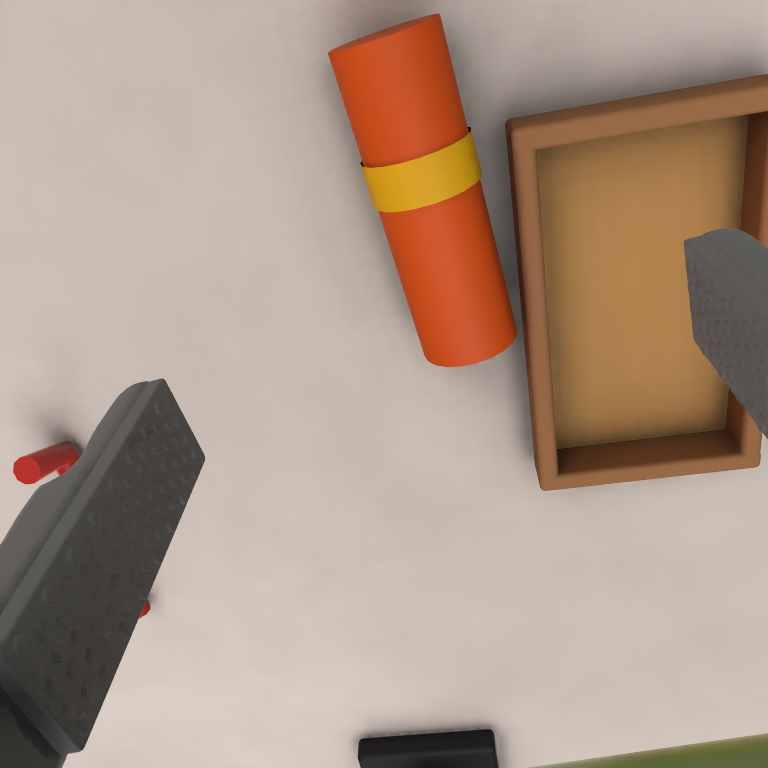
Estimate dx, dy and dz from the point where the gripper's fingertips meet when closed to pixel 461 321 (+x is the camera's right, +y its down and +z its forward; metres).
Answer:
(0.019, -0.017, 0.103)

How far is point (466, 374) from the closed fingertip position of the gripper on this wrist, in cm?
15.6

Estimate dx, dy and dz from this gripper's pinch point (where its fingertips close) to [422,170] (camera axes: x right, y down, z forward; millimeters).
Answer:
(4, -61, 76)

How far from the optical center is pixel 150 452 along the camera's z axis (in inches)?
5.42

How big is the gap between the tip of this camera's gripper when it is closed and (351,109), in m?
0.113

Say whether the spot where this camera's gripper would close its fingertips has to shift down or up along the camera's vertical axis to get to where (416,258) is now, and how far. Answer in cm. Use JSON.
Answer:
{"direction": "up", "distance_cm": 3.7}

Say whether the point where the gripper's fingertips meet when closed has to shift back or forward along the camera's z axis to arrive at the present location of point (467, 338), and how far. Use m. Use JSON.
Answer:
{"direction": "forward", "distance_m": 0.106}

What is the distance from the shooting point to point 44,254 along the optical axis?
280 mm

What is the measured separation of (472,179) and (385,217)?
3.1 centimetres

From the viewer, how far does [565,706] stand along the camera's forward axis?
40.5cm

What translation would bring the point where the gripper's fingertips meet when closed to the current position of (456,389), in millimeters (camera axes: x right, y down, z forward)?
(23, 7, 158)

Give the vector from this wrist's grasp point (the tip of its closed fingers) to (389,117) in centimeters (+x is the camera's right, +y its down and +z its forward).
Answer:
(-0.6, -7.5, 7.0)

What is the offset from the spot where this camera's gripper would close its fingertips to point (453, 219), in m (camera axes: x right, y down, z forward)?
(0.015, -0.048, 0.086)

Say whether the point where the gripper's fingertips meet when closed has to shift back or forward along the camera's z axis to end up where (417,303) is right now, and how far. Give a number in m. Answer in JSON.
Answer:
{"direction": "forward", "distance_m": 0.106}

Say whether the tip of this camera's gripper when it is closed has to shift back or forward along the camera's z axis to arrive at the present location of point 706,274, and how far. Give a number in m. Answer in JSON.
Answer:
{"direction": "back", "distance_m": 0.023}

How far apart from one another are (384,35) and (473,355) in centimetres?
10.7

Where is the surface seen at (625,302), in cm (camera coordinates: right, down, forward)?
(9.3, -3.1, 27.8)

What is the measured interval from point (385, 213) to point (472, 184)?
30 mm

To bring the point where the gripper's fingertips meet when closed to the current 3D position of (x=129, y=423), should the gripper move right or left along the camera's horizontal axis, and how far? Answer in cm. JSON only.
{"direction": "left", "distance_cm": 5.6}

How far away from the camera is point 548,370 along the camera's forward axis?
0.272 meters
